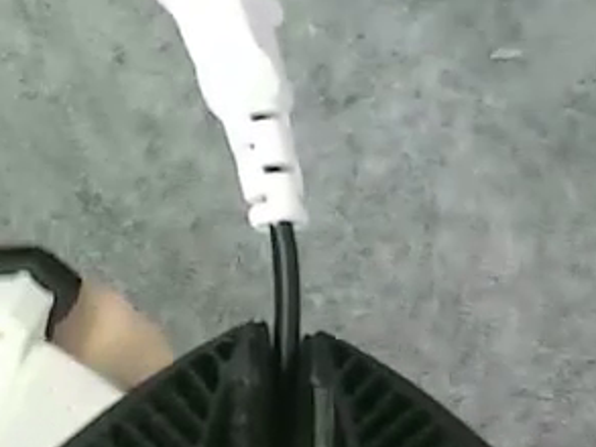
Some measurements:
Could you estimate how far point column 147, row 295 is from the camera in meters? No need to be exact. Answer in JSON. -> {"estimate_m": 0.23}
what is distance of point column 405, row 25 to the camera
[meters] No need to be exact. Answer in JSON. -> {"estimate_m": 0.18}
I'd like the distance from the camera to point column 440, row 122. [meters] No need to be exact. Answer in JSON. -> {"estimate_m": 0.19}
